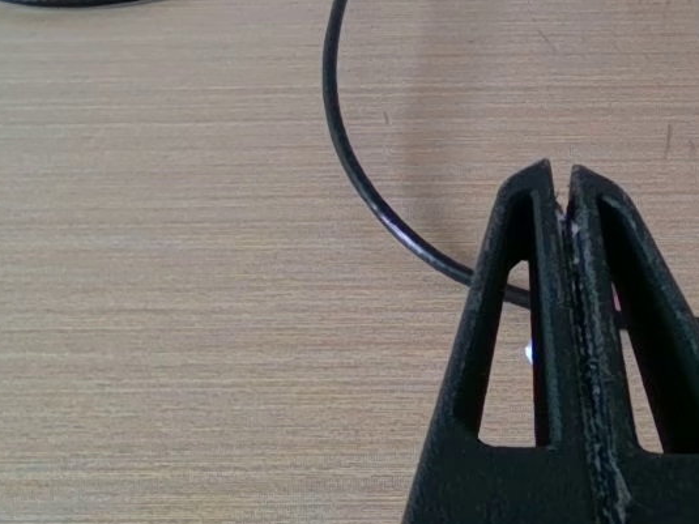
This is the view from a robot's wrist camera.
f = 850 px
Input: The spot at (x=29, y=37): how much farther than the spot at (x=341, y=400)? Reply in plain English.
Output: by 18.1 cm
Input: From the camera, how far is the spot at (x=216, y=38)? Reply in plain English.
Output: Approximately 41.7 cm.
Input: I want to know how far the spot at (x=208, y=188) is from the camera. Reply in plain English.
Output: Somewhere near 33.4 cm.
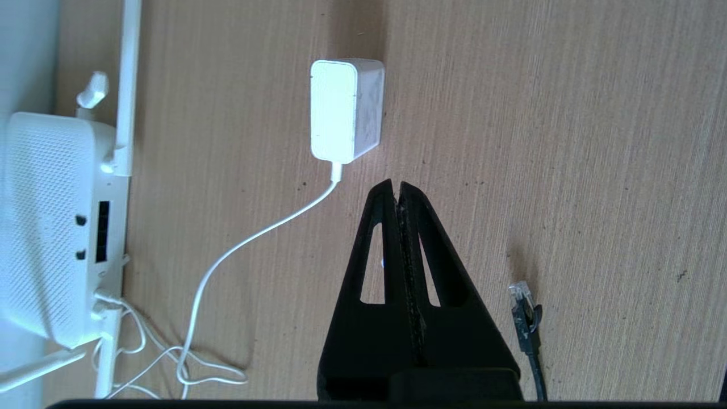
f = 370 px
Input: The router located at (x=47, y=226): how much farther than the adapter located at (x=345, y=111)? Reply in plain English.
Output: by 12.3 cm
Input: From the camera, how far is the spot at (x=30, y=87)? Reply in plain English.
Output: Approximately 35.2 cm.
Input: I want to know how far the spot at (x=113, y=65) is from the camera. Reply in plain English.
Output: Somewhere near 33.3 cm.
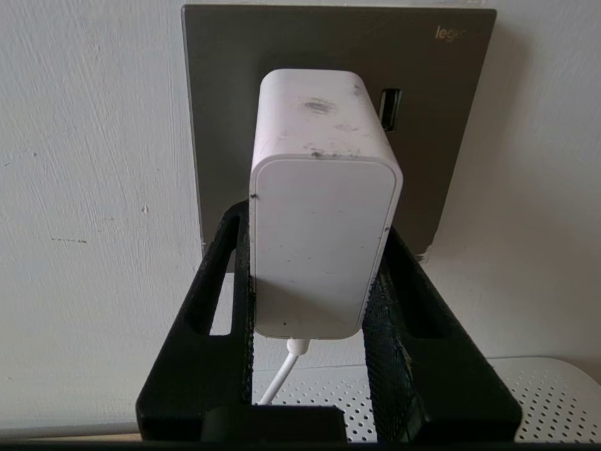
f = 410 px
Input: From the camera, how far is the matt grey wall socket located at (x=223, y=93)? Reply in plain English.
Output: Approximately 12.0 cm.
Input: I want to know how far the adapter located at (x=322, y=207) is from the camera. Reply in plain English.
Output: Somewhere near 8.8 cm.
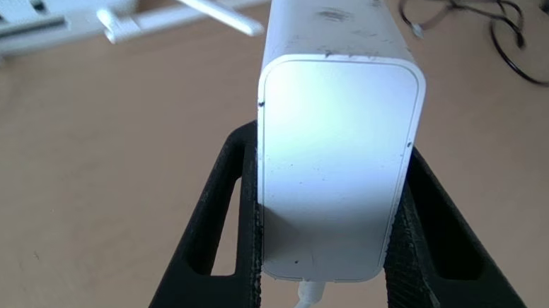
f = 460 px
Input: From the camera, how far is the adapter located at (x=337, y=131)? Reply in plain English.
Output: Approximately 9.3 cm.
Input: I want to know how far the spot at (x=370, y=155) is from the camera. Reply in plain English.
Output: Somewhere near 9.5 cm.
